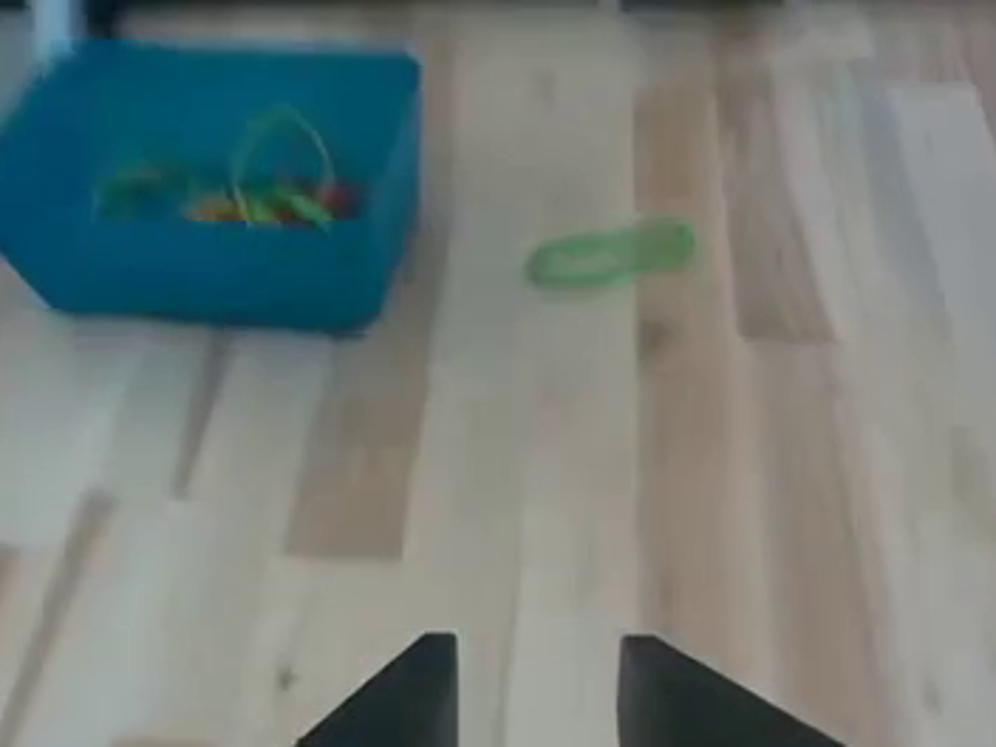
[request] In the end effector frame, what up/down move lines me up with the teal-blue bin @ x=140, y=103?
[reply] Looks like 84 mm up.
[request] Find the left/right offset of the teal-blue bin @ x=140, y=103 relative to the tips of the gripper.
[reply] Best guess: 170 mm to the left.
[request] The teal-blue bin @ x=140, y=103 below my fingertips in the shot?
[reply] No.
